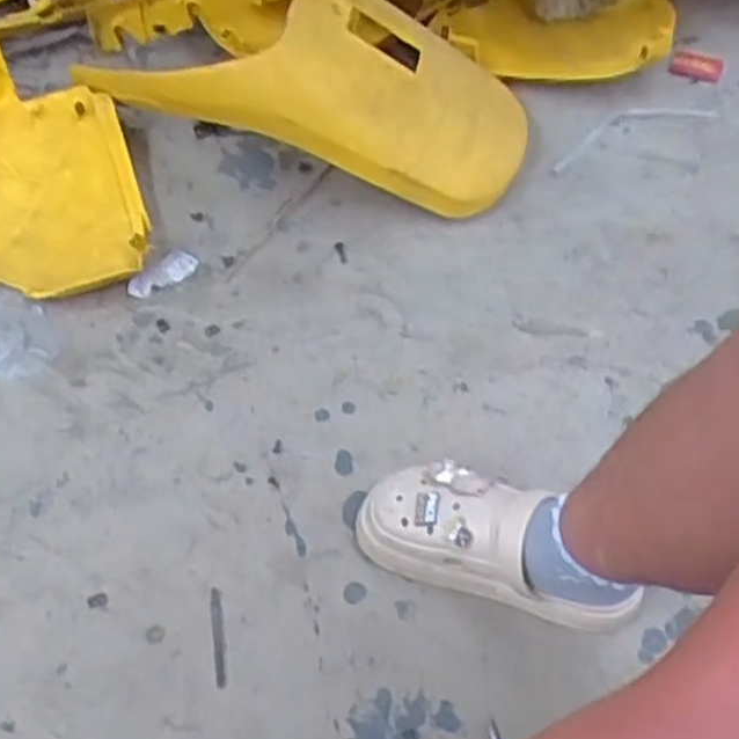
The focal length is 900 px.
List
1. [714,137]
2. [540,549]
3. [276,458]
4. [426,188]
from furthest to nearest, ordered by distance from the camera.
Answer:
[714,137], [426,188], [276,458], [540,549]

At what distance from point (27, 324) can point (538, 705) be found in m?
0.696

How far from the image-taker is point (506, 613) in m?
0.849

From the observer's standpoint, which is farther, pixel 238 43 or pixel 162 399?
pixel 238 43

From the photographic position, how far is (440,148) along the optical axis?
1089mm

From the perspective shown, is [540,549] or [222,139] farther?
[222,139]

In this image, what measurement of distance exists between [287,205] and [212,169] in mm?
121

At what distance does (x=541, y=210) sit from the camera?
1.139 metres

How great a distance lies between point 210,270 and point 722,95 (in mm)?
793

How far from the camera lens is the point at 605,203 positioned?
1177 millimetres

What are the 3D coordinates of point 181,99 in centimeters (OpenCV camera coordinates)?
(-22.9, -32.8, 108.7)

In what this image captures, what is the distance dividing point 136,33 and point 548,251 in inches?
26.26

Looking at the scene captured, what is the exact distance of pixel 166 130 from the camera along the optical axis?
1224mm

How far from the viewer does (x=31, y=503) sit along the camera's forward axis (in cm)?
91.3

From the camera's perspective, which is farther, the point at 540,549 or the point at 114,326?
the point at 114,326

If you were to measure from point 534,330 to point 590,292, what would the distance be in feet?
0.299

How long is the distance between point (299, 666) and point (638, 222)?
69.2 centimetres

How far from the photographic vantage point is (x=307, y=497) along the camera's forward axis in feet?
3.006

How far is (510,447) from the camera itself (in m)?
0.962

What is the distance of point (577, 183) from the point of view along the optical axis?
1.204 metres

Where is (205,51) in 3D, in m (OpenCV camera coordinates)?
(-0.233, -0.452, 1.275)

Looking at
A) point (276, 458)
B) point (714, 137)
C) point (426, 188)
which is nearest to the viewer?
point (276, 458)

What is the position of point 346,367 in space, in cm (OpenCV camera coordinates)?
(-2.5, -0.2, 99.7)
